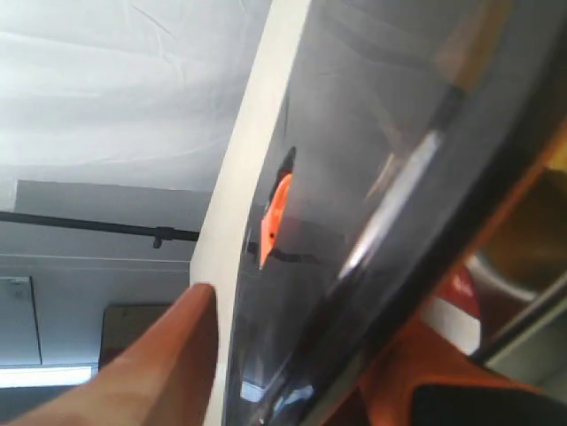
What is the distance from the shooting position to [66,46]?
0.603 meters

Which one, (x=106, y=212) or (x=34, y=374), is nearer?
(x=106, y=212)

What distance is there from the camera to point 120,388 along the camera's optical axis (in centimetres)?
7.0

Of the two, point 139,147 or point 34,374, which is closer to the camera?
point 139,147

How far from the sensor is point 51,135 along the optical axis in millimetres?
722

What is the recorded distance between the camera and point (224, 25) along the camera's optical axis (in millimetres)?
612

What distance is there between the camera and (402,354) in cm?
8.1

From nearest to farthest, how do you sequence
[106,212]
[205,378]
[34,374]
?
1. [205,378]
2. [106,212]
3. [34,374]

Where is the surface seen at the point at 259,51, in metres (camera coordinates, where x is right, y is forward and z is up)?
(-0.030, 0.558, 0.182)

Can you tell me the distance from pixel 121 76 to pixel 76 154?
0.194m

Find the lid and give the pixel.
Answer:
(372, 177)

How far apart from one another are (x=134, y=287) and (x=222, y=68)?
1.279 m

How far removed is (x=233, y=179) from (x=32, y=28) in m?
0.326

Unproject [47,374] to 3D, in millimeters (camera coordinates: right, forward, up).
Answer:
(-1136, 2130, -869)

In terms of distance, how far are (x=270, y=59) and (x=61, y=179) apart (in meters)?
0.513

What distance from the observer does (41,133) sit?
0.715 metres

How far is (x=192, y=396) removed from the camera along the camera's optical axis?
0.304 ft

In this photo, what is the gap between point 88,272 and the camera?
1598mm
